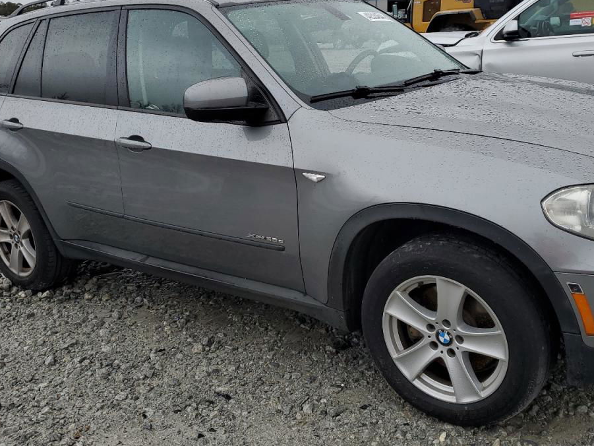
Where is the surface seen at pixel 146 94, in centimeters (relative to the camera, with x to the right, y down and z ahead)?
(-74, -64, 340)

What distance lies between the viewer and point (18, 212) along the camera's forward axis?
4.32 metres

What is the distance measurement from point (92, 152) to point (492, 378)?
2281mm

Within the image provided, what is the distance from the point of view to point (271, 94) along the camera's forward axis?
2914 mm

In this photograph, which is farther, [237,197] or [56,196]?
[56,196]

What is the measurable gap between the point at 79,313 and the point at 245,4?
6.76 feet

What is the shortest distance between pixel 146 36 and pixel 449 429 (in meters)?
2.36

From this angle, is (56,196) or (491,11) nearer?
(56,196)

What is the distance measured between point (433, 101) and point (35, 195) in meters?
2.42

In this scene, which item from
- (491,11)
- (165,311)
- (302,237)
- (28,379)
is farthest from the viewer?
(491,11)

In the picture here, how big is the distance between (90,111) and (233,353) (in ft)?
4.82

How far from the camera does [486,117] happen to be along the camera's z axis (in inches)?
106

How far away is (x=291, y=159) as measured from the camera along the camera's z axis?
2.79m

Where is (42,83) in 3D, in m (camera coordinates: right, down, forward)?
(-1.46, -0.80, 3.97)

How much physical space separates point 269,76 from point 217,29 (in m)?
0.39

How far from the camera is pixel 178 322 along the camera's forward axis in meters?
3.86

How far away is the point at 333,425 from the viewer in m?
2.83

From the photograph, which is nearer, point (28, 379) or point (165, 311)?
point (28, 379)

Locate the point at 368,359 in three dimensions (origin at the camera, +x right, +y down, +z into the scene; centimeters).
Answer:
(35, 66, 332)

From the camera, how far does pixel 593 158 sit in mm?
2311

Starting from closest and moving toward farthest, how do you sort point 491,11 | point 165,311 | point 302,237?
point 302,237 → point 165,311 → point 491,11

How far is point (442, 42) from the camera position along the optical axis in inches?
302

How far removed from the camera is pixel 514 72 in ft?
22.0
